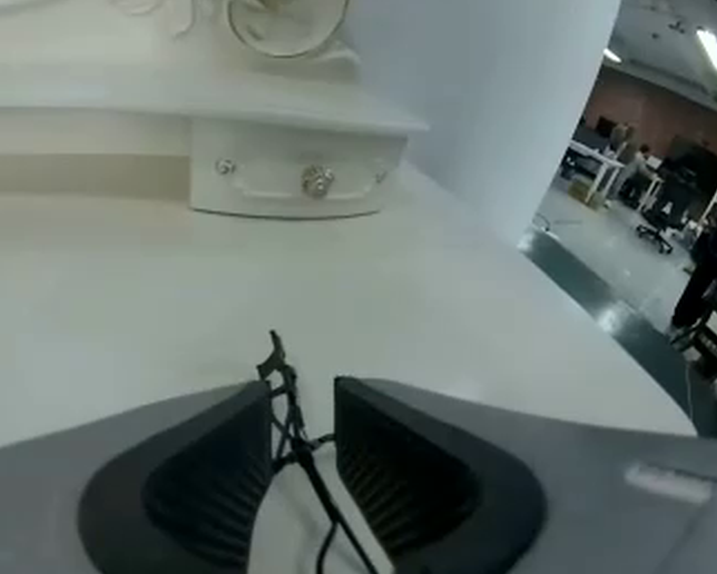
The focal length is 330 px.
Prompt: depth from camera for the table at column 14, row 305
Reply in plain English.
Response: Seen from the camera, the table at column 14, row 305 lies at a depth of 12.8 centimetres.

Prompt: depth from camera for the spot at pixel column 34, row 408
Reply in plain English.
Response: Seen from the camera, the spot at pixel column 34, row 408 lies at a depth of 10.4 centimetres.

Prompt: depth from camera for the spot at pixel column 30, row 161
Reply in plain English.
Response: Seen from the camera, the spot at pixel column 30, row 161 lies at a depth of 18.8 centimetres.

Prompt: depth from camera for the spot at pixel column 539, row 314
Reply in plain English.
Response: Seen from the camera, the spot at pixel column 539, row 314 lies at a depth of 27.7 centimetres.

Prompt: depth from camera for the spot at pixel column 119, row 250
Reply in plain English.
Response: Seen from the camera, the spot at pixel column 119, row 250 lies at a depth of 18.6 centimetres.

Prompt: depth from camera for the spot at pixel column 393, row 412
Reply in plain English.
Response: Seen from the camera, the spot at pixel column 393, row 412 lies at a depth of 7.8 centimetres.

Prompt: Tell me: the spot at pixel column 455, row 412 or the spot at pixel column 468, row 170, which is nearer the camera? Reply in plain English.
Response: The nearer to the camera, of the spot at pixel column 455, row 412 and the spot at pixel column 468, row 170, is the spot at pixel column 455, row 412.

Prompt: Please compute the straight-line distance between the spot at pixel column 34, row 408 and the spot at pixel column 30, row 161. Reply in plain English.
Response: The spot at pixel column 30, row 161 lies at a distance from the spot at pixel column 34, row 408 of about 23.1 centimetres.

